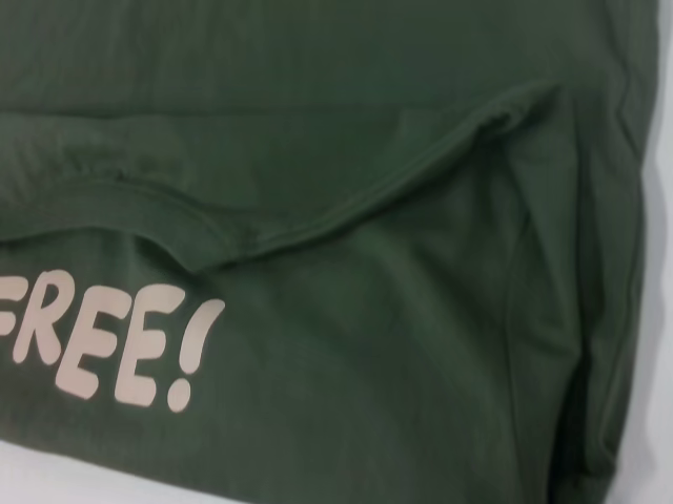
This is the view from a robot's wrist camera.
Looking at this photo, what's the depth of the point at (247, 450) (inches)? 10.1 inches
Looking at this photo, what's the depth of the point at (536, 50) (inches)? 10.4 inches
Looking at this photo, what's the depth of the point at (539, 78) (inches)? 10.2 inches
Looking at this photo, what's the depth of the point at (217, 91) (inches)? 13.1 inches
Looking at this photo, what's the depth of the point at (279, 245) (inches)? 11.2 inches
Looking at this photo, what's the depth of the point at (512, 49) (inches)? 10.6 inches
